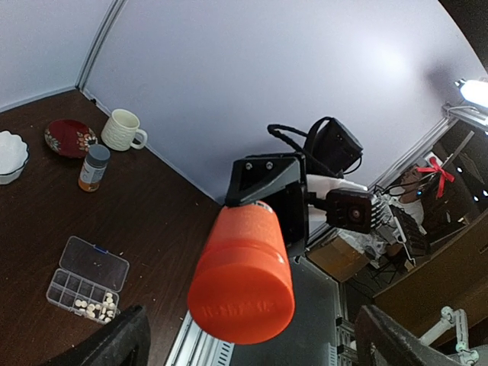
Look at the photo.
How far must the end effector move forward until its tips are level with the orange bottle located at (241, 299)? The orange bottle located at (241, 299) is 0.015 meters ahead.
